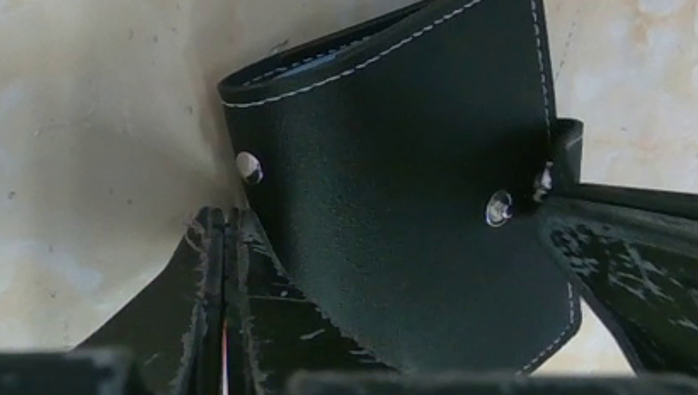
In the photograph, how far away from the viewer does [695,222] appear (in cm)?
14.5

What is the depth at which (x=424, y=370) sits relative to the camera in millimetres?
184

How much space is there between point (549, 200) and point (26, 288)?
11.4 centimetres

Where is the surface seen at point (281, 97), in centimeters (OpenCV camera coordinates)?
(-1.3, -1.9, 13.9)

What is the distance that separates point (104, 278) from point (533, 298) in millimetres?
110

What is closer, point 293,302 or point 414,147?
point 293,302

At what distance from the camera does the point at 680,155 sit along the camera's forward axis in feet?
0.793

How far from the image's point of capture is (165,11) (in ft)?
0.428

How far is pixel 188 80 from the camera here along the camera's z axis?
5.43 inches

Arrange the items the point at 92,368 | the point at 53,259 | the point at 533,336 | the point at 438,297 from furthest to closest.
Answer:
the point at 533,336 > the point at 438,297 > the point at 53,259 > the point at 92,368

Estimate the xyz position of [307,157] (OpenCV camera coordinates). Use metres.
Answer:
(-0.009, -0.008, 0.147)

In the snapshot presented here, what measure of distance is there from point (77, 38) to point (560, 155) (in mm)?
116

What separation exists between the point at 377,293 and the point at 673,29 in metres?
0.120

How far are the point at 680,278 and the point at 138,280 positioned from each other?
10.2cm

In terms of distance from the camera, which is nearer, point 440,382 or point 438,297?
point 440,382

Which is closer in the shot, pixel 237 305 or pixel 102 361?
pixel 102 361

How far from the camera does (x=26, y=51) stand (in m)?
0.118

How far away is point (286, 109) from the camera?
141mm

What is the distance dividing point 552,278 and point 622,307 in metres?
0.039

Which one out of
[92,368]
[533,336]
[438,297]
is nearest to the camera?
[92,368]

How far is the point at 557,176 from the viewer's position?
0.182 m

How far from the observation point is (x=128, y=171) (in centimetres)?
13.6

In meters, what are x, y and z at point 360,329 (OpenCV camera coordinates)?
(0.002, 0.029, 0.170)
